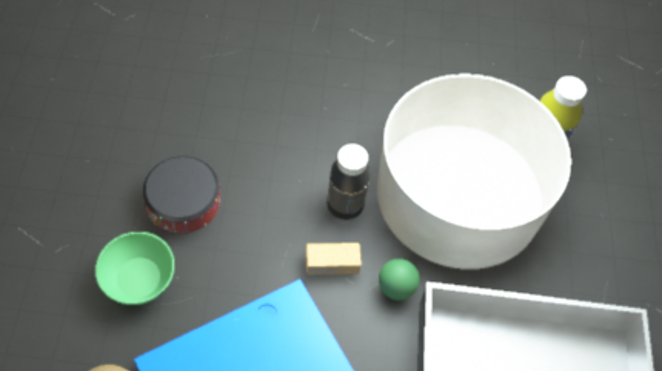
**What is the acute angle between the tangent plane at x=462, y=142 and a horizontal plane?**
0 degrees.

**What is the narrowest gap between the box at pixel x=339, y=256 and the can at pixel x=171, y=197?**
4.4 in.

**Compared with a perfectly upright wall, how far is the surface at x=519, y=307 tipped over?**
0 degrees.

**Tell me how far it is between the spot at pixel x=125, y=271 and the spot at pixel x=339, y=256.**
9.1 in.

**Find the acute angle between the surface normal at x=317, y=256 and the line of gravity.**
0 degrees.

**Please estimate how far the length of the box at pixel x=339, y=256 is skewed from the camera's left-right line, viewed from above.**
4 degrees.

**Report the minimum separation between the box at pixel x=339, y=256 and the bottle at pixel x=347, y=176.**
1.6 in.

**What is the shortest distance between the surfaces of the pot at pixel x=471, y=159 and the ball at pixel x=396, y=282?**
1.0 in.

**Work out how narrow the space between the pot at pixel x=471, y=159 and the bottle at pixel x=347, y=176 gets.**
0.5 in.

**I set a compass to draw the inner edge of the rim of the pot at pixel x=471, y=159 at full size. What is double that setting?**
7.5 in.

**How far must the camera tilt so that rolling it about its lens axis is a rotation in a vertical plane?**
59 degrees.

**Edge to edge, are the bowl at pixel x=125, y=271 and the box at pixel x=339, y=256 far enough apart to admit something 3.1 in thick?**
Yes.

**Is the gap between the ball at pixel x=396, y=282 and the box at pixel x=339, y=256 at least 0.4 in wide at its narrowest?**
Yes.

